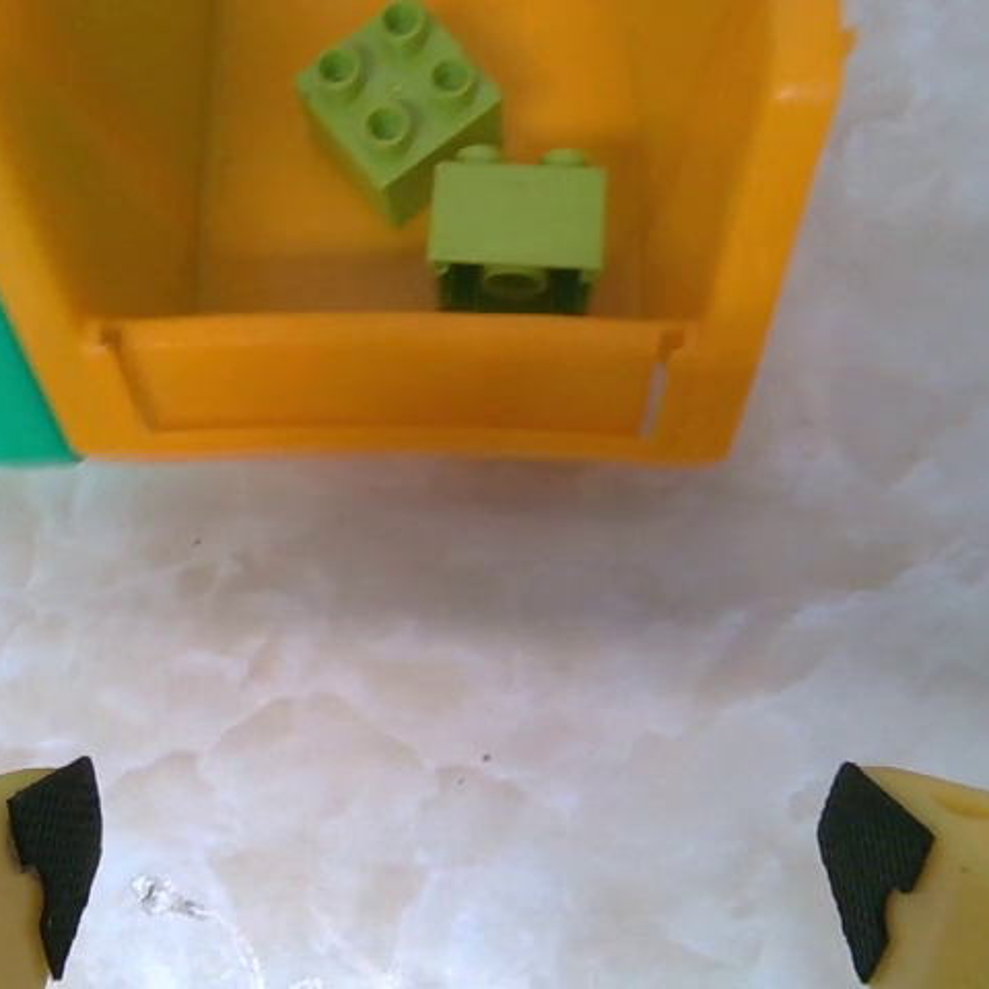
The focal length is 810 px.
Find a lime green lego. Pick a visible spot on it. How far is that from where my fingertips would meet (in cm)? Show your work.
Where the fingertips would meet: pixel (457, 809), depth ≈ 9.3 cm
Lime green lego: pixel (398, 97), depth ≈ 16.2 cm
Ahead = object depth − fingertip depth = 16.2 − 9.3 = 6.9 cm
Right of the fingertips ≈ -1.1 cm
Down from the fingertips ≈ -11.7 cm
Straight-line distance = √(ahead² + right² + down²) = √(6.9² + (-1.1)² + (-11.7)²) = 13.6 cm
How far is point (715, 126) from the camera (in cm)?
12.7
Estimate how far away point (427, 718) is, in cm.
17.1
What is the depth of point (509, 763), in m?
0.168
